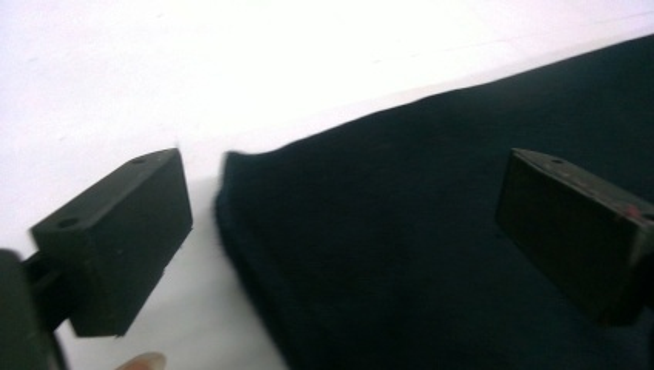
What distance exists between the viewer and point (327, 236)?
123mm

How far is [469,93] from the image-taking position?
7.17 inches

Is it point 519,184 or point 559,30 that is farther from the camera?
point 559,30

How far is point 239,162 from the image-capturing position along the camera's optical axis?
0.442 feet

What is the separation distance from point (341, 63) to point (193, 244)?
0.130 m

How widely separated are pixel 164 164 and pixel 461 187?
4.67 inches

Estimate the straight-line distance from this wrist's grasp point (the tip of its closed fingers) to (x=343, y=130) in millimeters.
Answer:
44

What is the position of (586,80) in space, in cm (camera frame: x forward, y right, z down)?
(21.5, 16.8, -6.8)

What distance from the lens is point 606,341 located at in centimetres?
12.2

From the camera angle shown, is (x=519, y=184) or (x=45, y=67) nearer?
(x=519, y=184)

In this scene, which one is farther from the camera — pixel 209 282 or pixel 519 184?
pixel 209 282

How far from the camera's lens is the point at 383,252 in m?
0.124

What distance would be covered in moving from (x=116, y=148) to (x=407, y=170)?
0.399ft

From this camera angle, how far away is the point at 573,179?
0.072m

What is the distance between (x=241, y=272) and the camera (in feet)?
0.391

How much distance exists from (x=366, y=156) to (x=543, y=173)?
0.244 ft

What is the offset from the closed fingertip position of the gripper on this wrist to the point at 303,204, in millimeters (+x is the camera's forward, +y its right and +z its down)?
(13, -13, 11)

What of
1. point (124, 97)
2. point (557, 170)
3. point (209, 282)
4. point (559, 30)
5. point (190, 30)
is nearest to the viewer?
point (557, 170)

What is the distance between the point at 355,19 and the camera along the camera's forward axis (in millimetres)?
225

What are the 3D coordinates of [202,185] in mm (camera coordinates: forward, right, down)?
(134, -50, 0)

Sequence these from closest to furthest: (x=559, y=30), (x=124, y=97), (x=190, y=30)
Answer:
1. (x=124, y=97)
2. (x=190, y=30)
3. (x=559, y=30)

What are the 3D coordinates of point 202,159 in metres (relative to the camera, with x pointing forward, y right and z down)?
(0.141, -0.052, -0.011)

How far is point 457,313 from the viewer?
0.118m

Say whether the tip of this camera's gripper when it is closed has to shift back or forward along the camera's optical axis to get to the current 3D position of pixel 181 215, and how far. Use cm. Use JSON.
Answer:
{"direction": "back", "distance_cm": 2.0}

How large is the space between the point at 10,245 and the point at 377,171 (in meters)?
0.131

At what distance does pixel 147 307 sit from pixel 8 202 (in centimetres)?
6.3

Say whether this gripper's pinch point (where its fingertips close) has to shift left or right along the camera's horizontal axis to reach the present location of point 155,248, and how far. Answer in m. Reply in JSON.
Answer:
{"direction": "left", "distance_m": 0.043}
